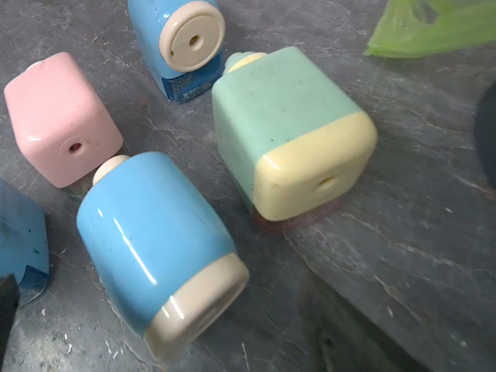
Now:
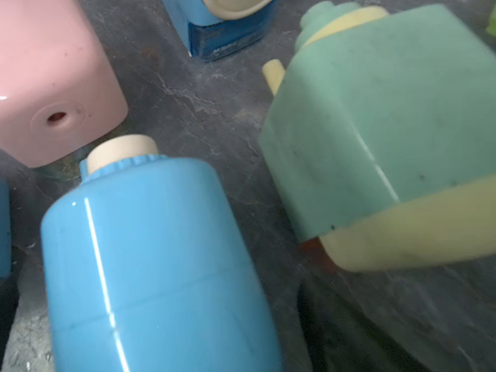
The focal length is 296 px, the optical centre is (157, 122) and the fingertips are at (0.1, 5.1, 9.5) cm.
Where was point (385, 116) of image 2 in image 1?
[255, 112]
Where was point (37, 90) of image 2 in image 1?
[62, 129]
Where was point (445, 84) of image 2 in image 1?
[287, 90]
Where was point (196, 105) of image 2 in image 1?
[176, 135]
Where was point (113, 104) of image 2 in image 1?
[111, 135]
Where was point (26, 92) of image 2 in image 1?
[55, 132]
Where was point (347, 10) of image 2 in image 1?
[243, 56]
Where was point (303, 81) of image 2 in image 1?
[217, 101]
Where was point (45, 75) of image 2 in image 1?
[66, 120]
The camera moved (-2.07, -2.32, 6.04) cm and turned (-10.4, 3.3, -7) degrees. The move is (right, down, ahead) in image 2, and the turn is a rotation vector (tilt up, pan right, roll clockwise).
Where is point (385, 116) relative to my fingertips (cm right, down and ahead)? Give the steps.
Match in image 1: (255, 112)
Lens distortion: small
With the camera's turn undone = (255, 112) rotated by (10.4, -3.3, 7) degrees = (242, 69)
Parallax in x = 242 - 385 = -143 px
Pixels from centre = 242 - 157 = 85 px
Depth = (focal length * move right - pixels from centre * move ahead) / parallax = (296 * (-2.07) - 85 * 6.04) / (-143) = (-612.72 - 513.4) / (-143) = -1126.12 / (-143) = 7.9 cm
Right of the camera = (x - centre x) * depth / focal length = (385 - 157) * 7.9 / 296 = 6.1 cm
Down from the camera = (y - centre y) * depth / focal length = (116 - 122) * 7.9 / 296 = -0.2 cm
From the fingertips = (right, down, depth) - fingertips = (6.1, -0.2, 7.9) - (0.1, 5.1, 9.5) = (6.0, -5.3, -1.6) cm
Would the fingertips close on that exact spot? no
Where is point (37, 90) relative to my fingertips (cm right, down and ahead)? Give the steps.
Match in image 1: (62, 129)
Lens distortion: small
With the camera's turn undone = (62, 129) rotated by (10.4, -3.3, 7) degrees = (44, 61)
Parallax in y = 61 - 90 = -29 px
Pixels from centre = 61 - 122 = -61 px
Depth = (focal length * move down - pixels from centre * move ahead) / parallax = (296 * (-2.32) - (-61) * 6.04) / (-29) = (-686.72 - (-368.44)) / (-29) = -318.28 / (-29) = 11.0 cm
Right of the camera = (x - centre x) * depth / focal length = (37 - 157) * 11.0 / 296 = -4.5 cm
Down from the camera = (y - centre y) * depth / focal length = (90 - 122) * 11.0 / 296 = -1.2 cm
From the fingertips = (right, down, depth) - fingertips = (-4.5, -1.2, 11.0) - (0.1, 5.1, 9.5) = (-4.6, -6.3, 1.5) cm
Would the fingertips close on that exact spot? no
